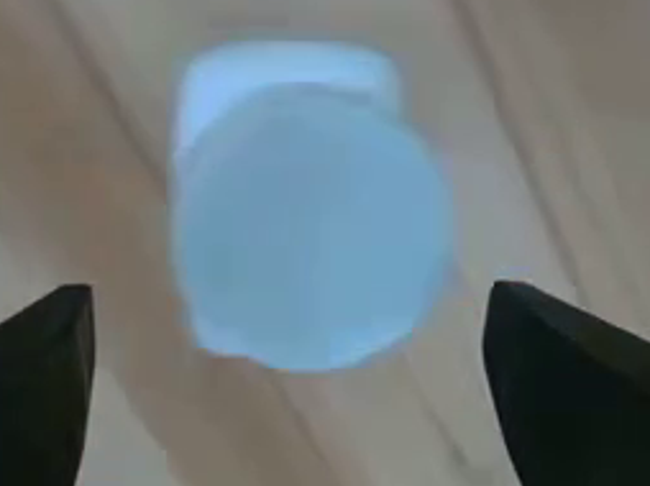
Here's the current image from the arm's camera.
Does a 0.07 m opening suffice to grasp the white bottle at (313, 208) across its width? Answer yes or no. yes
